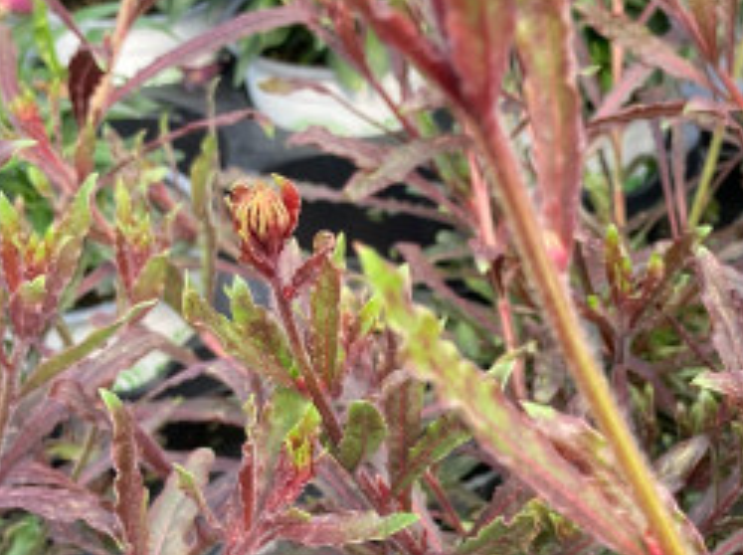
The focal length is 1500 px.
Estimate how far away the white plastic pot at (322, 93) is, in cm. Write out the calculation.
Edges: (247, 92), (396, 116)
True size ≈ 21.1 cm
Size in the image = √((396 − 247)² + (116 − 92)²) = 151 px
Distance from the camera = focal length × true size / size in the image = 1500 × 21.1 / 151 = 209.6 cm
